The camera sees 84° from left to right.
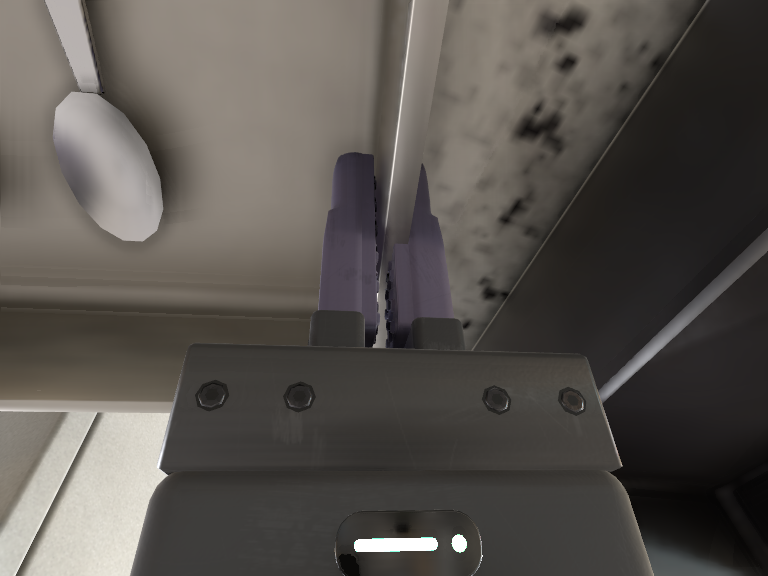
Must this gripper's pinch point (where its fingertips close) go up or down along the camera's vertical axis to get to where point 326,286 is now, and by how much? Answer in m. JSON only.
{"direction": "down", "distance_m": 0.032}

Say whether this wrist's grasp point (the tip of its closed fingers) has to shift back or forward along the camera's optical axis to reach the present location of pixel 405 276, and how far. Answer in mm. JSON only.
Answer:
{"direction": "back", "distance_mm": 31}

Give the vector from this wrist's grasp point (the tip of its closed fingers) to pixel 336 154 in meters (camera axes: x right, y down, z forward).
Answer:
(-0.013, -0.010, 0.009)

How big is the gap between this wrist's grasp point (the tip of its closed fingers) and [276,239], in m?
0.049

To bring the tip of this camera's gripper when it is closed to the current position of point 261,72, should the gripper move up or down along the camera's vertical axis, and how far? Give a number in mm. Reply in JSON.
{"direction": "up", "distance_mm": 27}

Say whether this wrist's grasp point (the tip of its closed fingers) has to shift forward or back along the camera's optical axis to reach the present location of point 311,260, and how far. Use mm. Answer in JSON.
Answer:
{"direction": "forward", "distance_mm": 36}

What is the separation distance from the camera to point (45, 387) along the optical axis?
0.442ft

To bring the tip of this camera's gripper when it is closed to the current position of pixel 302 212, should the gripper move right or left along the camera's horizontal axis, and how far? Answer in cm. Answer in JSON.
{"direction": "left", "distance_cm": 2.6}

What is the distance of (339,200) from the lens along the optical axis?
107mm

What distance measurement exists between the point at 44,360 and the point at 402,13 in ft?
0.497

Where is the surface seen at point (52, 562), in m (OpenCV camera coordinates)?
(-0.734, 0.608, 0.952)

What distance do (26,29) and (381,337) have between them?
122 millimetres

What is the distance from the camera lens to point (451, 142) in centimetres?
14.5

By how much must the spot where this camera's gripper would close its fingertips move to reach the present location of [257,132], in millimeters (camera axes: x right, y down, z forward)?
(-37, -14, 4)

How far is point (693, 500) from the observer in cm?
33.1

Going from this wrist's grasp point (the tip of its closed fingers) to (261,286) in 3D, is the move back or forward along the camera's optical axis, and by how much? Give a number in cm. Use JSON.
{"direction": "forward", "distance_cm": 4.3}

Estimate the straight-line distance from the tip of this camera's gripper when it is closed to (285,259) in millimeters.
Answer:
54

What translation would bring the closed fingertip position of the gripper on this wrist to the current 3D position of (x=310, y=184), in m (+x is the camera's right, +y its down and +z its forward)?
(-0.023, -0.002, 0.016)

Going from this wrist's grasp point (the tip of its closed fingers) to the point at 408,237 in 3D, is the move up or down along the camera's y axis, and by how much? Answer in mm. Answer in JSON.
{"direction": "down", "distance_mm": 21}

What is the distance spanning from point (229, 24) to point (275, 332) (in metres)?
0.099
